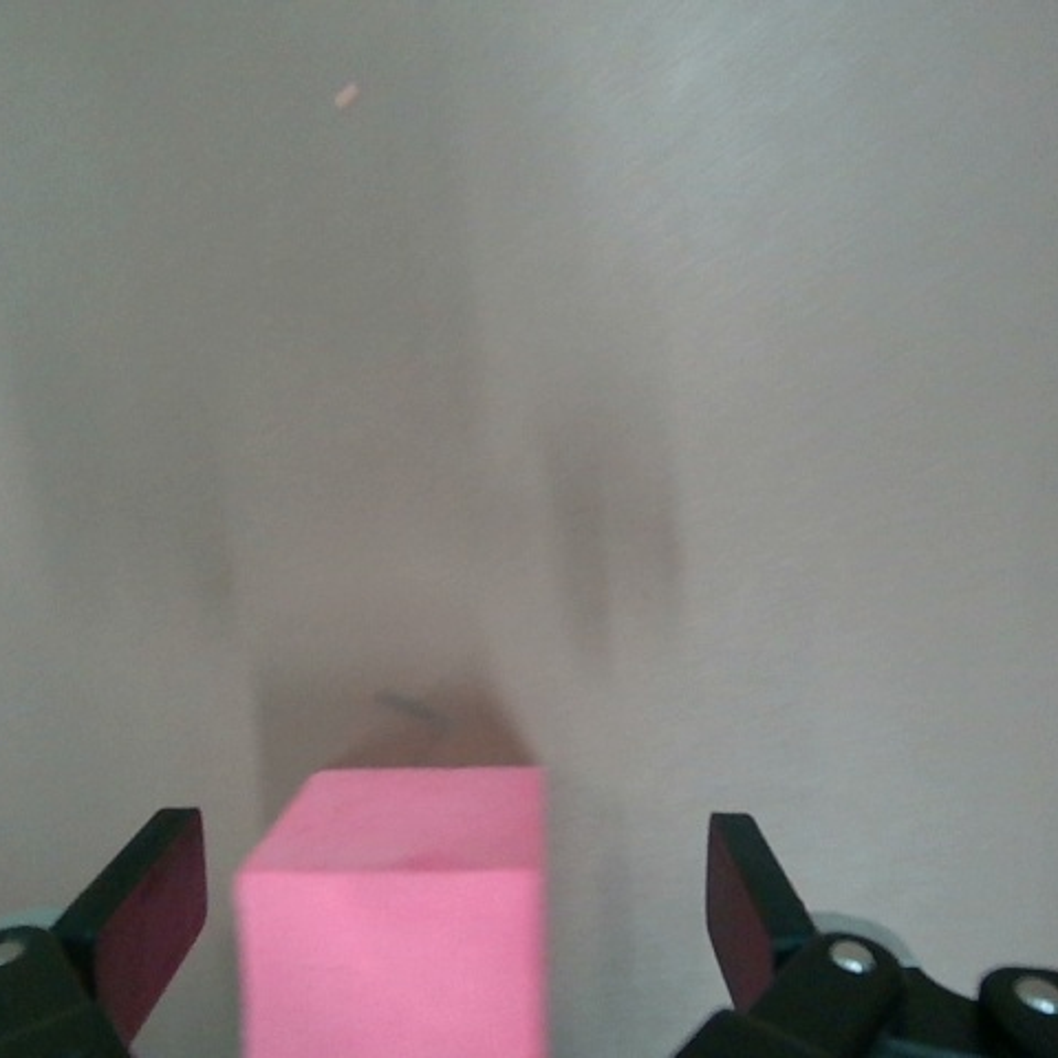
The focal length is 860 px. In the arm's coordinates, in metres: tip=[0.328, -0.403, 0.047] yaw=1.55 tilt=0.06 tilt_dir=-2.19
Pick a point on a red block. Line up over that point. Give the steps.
Red block: pixel (393, 918)
Spot straight below the gripper: (461, 839)
Error right in the picture ≈ -0.013 m
Error up in the picture ≈ -0.011 m
Picture right, in the arm's axes = (cos(yaw), sin(yaw)) = (cos(1.55), sin(1.55)) = (0.021, 1.000)
Picture up, in the arm's axes = (-sin(yaw), cos(yaw)) = (-1.000, 0.021)
Move = error right × picture right + error up × picture up = -0.013 × (0.021, 1.000) + (-0.011) × (-1.000, 0.021) = (0.011, -0.013) m
Goal = tip + move = (0.328, -0.403) + (0.011, -0.013) = (0.339, -0.416) m
Distance to move = √(0.011² + (-0.013)²) = 0.017 m
Lined up to begin with (within 0.02 m)? 0.017 < 0.02, so yes
